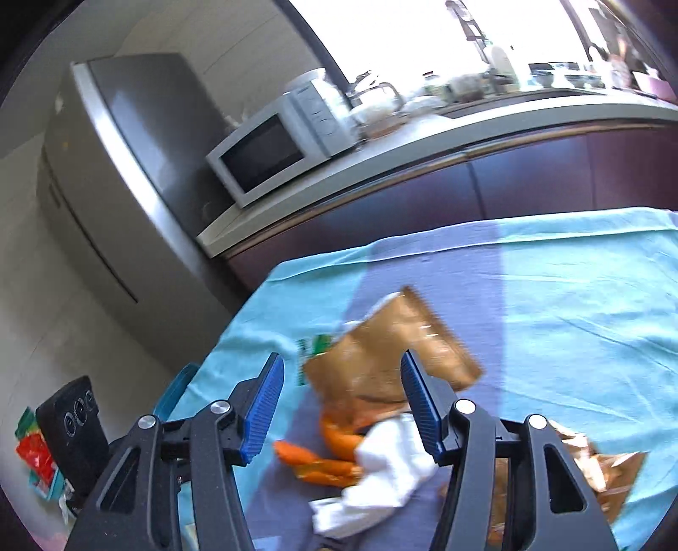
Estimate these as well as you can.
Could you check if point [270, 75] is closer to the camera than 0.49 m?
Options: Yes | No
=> No
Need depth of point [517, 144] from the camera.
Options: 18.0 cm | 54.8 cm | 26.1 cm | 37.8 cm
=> 37.8 cm
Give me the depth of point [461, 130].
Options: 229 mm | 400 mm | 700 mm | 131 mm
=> 400 mm
